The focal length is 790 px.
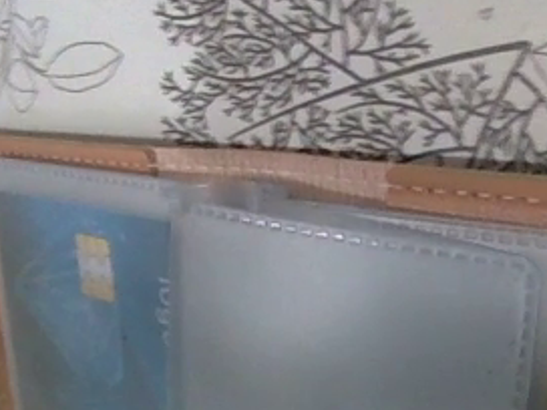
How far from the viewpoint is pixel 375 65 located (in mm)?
104

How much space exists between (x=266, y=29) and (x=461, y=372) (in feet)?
0.182

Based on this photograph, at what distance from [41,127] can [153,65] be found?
0.034m

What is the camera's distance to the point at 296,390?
118mm

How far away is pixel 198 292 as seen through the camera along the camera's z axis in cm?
12.8

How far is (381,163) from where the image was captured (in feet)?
0.346

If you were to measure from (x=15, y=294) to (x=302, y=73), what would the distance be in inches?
3.48

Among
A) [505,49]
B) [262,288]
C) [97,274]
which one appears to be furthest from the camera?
[97,274]

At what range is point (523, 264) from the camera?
0.301 ft

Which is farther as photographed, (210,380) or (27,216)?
(27,216)

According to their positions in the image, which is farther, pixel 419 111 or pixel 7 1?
pixel 7 1

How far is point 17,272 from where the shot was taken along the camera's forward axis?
16.6 centimetres

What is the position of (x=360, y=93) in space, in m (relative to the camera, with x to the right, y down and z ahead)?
(0.012, -0.015, 0.106)

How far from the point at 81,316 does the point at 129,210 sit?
0.095 ft

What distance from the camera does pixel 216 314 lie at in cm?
12.7

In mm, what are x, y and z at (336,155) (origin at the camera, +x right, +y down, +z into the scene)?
(9, -7, 111)

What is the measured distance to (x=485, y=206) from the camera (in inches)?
3.74

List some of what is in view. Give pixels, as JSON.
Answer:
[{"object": "clear leaf", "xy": [354, 398]}]
